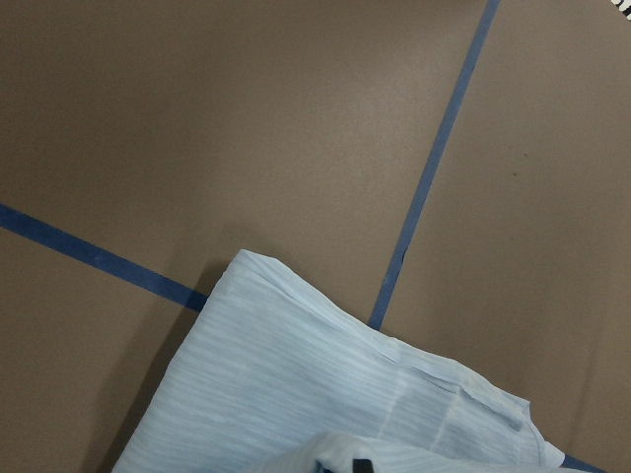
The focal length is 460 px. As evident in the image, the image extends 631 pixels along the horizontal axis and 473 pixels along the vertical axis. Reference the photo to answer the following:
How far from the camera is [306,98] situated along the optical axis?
286 millimetres

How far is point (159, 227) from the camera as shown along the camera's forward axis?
0.794 ft

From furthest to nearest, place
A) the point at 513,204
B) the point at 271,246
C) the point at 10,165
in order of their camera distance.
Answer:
the point at 513,204 → the point at 271,246 → the point at 10,165

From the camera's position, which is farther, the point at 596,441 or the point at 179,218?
the point at 596,441

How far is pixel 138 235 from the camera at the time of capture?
0.778 feet

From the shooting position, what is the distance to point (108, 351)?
0.23m

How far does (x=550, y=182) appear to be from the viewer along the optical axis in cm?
37.2

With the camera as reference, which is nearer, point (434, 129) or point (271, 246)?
point (271, 246)

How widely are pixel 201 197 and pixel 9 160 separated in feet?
0.30

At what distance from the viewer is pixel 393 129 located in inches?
12.29

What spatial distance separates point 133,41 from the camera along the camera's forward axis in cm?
24.6

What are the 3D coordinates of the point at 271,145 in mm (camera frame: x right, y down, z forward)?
(-27, -56, 275)

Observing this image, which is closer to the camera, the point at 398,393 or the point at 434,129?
the point at 398,393

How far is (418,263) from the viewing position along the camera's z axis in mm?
313

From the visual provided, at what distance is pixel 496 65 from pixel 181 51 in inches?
9.40

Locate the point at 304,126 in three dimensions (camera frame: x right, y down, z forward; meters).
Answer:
(-0.007, -0.070, 0.285)

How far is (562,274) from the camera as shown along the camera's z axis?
14.66 inches

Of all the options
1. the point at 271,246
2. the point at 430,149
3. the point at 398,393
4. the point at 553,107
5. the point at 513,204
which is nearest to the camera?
the point at 271,246

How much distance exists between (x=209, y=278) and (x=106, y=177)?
0.242 feet

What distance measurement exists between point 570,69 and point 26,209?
418mm

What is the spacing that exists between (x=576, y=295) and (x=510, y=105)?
0.538 feet

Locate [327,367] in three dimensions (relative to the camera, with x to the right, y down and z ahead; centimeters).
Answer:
(0.7, 7.6, 27.3)

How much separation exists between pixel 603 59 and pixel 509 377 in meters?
0.30
